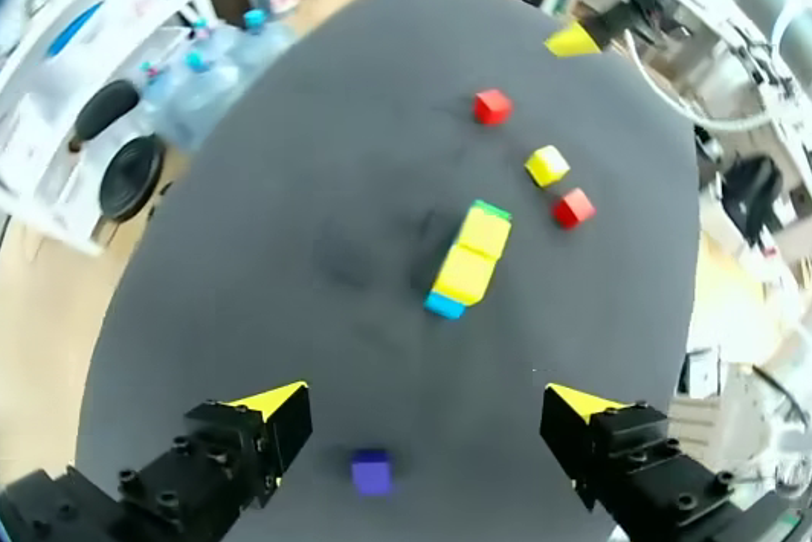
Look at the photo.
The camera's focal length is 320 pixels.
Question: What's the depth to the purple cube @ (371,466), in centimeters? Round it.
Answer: About 23 cm.

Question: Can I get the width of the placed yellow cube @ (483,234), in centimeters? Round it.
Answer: About 3 cm.

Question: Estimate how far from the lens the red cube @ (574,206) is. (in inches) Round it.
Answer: About 12 in.

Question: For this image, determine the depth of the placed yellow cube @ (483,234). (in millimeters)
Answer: About 224 mm.

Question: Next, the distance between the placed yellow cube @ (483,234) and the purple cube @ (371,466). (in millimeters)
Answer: About 205 mm.

